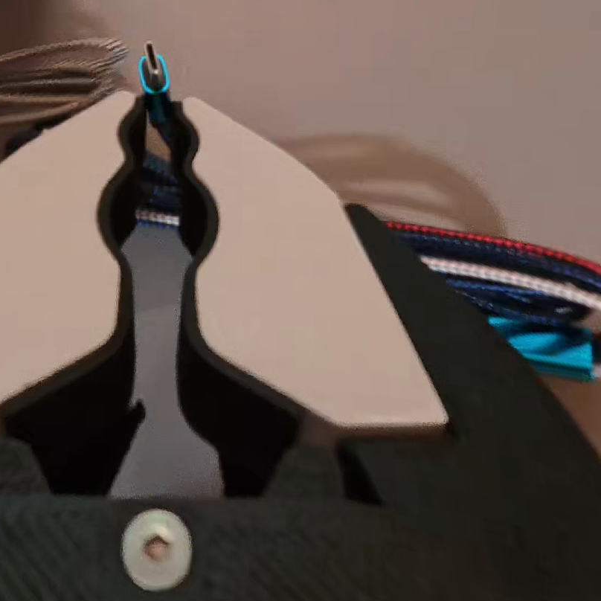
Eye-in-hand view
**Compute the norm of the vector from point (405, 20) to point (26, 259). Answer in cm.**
~17.5 centimetres

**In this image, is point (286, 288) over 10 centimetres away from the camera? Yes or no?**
no

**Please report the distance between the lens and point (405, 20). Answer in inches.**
~8.1 inches

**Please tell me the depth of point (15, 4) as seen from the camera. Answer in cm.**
~18.8 centimetres

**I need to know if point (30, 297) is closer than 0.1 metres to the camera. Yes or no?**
yes

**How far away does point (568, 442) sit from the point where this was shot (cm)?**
~7.8 centimetres

